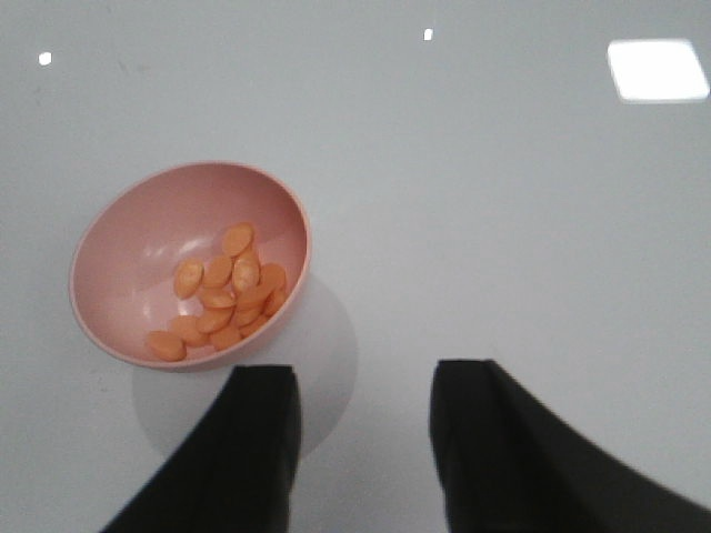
Query: The surface at x=133, y=372 and the surface at x=99, y=199: which one is nearer to the camera? Reply in plain English.
Result: Should be the surface at x=133, y=372.
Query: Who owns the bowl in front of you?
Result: I can't tell from the photo.
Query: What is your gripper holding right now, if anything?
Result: Nothing; it's empty.
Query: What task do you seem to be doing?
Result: Possibly reaching for the bowl or its contents.
